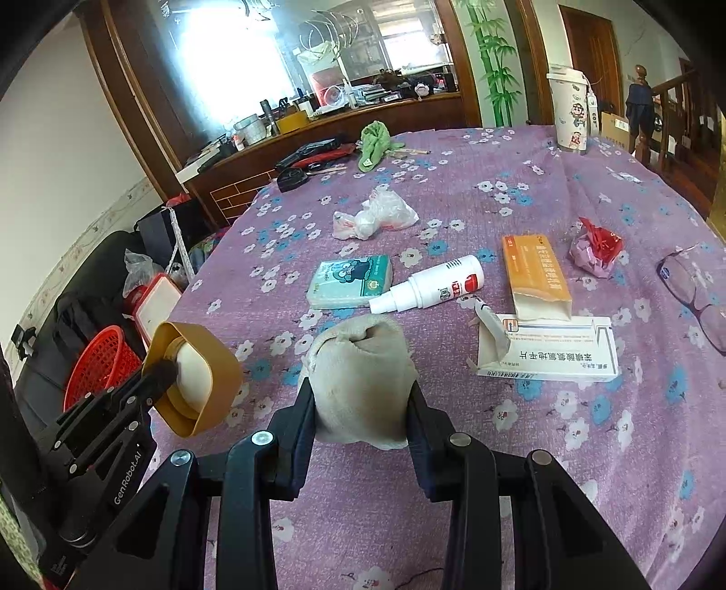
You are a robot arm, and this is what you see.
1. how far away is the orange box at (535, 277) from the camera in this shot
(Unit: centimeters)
17.2
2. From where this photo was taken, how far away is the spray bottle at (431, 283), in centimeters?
21.2
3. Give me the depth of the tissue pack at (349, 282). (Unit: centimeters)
25.1
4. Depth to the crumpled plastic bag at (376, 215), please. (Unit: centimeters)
29.6
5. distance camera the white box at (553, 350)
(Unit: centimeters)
15.4
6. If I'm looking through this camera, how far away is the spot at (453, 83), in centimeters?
57.0
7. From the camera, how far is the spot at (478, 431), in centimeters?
15.3
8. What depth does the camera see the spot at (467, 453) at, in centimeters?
6.9
